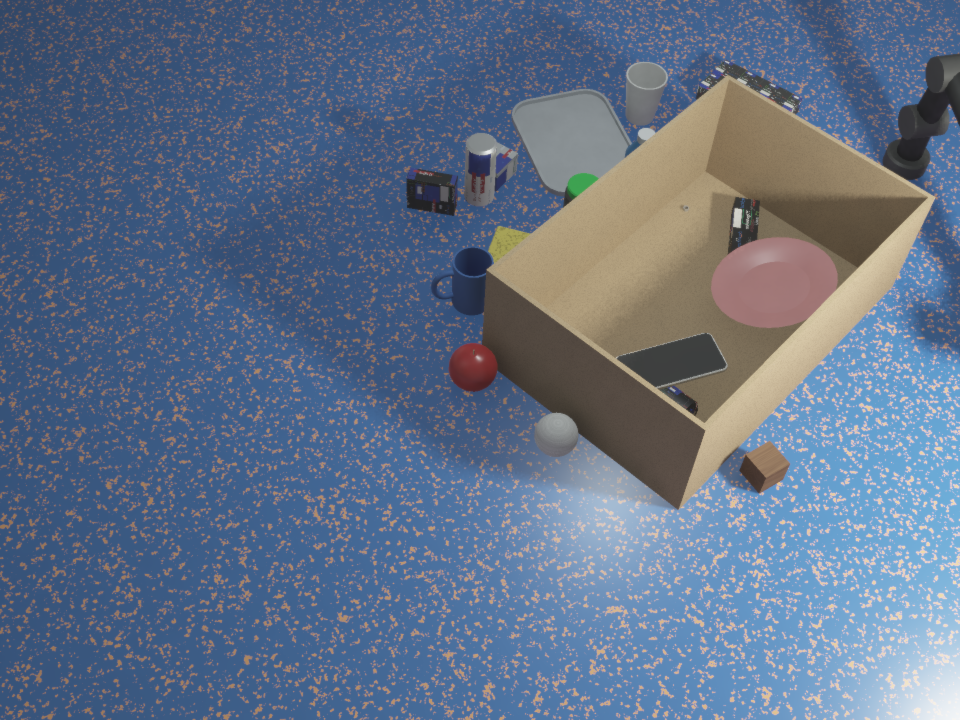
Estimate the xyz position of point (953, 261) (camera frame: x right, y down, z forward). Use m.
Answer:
(0.822, -0.171, 2.123)

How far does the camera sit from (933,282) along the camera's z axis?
209.3 centimetres

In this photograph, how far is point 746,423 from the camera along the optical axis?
1.821 metres

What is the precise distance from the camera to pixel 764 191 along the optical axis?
2151mm

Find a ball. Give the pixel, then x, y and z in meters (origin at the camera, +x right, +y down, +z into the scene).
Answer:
[556,434], at (0.113, 0.111, 1.814)

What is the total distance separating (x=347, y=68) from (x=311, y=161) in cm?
25.8

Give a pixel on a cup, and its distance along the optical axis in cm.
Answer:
[644, 91], 221.5 cm

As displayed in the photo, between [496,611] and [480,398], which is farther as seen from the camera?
[480,398]

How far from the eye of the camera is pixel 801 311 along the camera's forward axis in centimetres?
193.9

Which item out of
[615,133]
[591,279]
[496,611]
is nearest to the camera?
[496,611]

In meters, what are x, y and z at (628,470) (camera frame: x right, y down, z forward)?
(0.225, 0.167, 1.850)

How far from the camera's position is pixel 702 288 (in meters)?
2.064

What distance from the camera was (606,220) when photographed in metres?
2.006

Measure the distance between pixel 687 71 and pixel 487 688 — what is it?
131.3cm

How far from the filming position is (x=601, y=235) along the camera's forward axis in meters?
2.028

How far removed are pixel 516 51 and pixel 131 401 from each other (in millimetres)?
1043

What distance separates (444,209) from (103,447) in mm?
705

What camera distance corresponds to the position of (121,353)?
1.949m

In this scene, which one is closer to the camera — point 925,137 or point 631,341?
point 631,341
